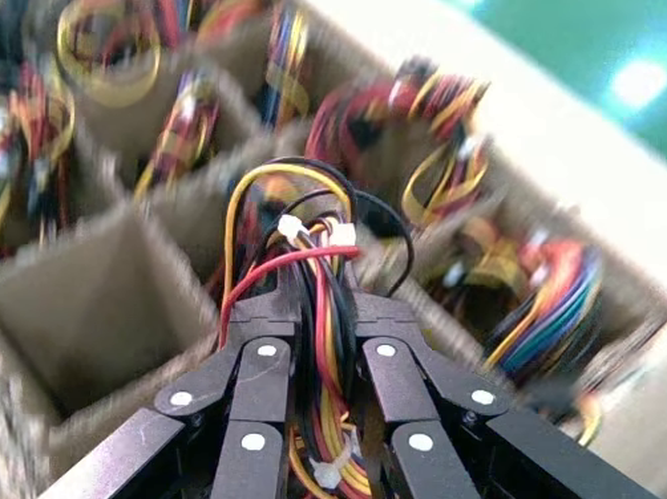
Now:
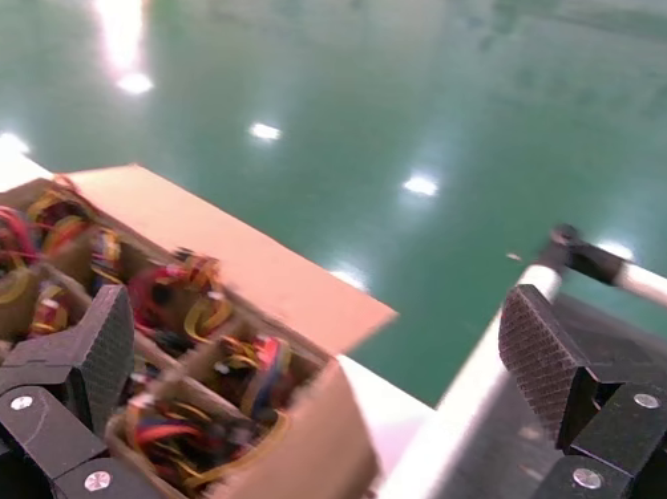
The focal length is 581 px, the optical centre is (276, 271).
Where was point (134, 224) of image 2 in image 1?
[334, 12]
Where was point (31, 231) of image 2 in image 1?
[179, 0]
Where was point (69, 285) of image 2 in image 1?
[225, 91]
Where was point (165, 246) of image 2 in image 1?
[384, 53]
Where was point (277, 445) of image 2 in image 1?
hidden
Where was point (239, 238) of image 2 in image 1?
[499, 66]
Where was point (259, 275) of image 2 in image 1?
[535, 129]
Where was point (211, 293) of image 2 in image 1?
[458, 143]
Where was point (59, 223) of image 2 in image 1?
out of view
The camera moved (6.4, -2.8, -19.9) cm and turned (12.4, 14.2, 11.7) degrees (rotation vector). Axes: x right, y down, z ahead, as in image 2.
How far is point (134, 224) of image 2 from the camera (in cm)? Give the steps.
Same point in image 1: (334, 12)
Lens distortion: small
Corrected for the turn = (334, 12) rotated by (-12.4, -14.2, -11.7) degrees = (152, 157)
Parallax in y = 157 − 224 = -67 px
Pixels from centre = 157 − 271 = -114 px
Depth = (focal length × move down − pixels from centre × move ahead) / parallax = (581 × (-2.8) − (-114) × (-19.9)) / (-67) = (-1626.8 − 2268.6) / (-67) = -3895.4 / (-67) = 58.1 cm
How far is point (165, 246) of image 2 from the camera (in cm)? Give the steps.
Same point in image 1: (384, 53)
Lens distortion: small
Corrected for the turn = (384, 53) rotated by (-12.4, -14.2, -11.7) degrees = (206, 187)
Parallax in y = 187 − 246 = -59 px
Pixels from centre = 187 − 271 = -84 px
Depth = (focal length × move down − pixels from centre × move ahead) / parallax = (581 × (-2.8) − (-84) × (-19.9)) / (-59) = (-1626.8 − 1671.6) / (-59) = -3298.4 / (-59) = 55.9 cm
